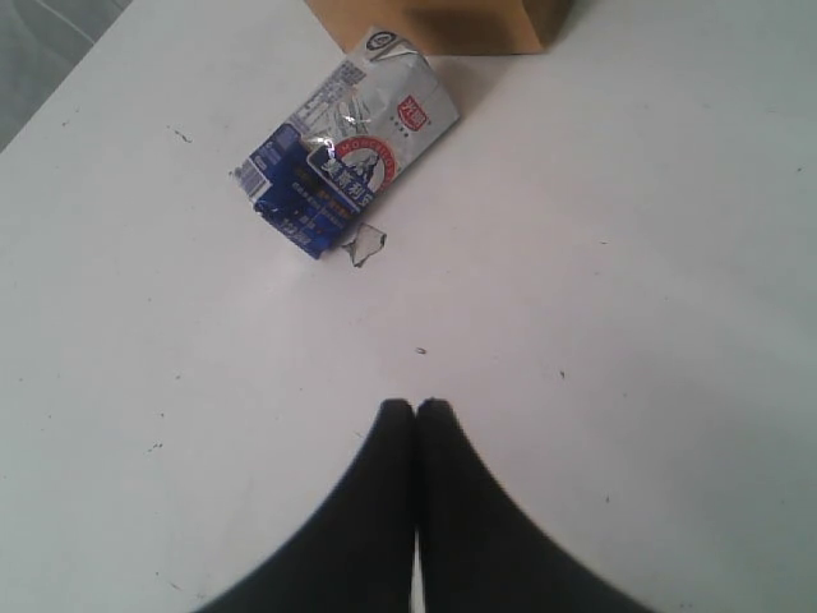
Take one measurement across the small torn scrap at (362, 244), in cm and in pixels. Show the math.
True size ≈ 1.8 cm
Edges: (350, 257), (377, 230)
Size in pixels = √((377 - 350)² + (257 - 230)²) = 38 px
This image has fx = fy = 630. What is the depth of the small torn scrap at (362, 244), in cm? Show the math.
Depth = focal length · true size / size in pixels = 630 · 1.8 / 38 = 29.8 cm
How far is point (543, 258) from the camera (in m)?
0.234
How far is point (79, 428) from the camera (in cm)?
33.3
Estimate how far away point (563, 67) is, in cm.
27.9
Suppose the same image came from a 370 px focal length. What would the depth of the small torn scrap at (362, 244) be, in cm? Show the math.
Depth = focal length · true size / size in pixels = 370 · 1.8 / 38 = 17.5 cm
